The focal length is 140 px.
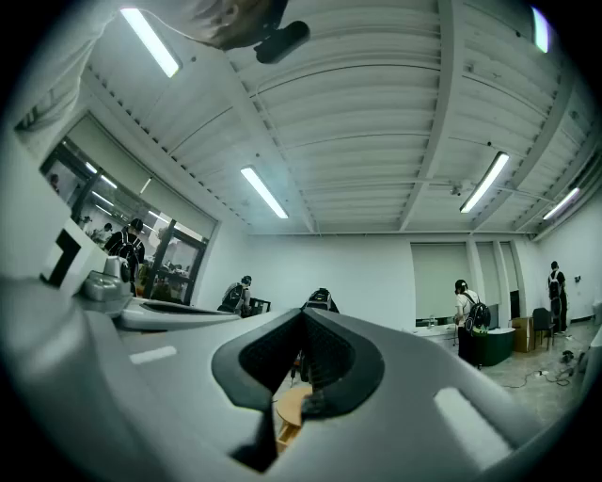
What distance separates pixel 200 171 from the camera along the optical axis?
2.06 meters

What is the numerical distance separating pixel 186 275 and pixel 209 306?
2.739 feet

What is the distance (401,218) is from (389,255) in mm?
751

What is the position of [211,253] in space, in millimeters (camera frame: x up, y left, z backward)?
(-342, 2026, -2810)

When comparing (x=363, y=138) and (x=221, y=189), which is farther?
(x=221, y=189)

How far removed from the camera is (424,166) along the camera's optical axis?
130.4 centimetres

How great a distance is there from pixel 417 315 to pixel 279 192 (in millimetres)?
3400

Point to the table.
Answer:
[292,409]

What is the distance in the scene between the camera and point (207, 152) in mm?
1698

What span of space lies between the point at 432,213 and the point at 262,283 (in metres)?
3.83

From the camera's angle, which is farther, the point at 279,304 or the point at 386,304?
the point at 279,304

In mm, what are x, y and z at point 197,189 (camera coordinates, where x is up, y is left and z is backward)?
(967, 2115, -2374)

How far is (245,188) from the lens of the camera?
94.72 inches

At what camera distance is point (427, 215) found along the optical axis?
2.16 meters

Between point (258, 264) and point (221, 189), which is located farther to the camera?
point (258, 264)

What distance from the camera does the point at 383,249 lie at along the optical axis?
8.742 ft

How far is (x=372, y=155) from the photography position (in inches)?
58.28

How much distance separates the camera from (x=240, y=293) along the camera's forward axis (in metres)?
2.10
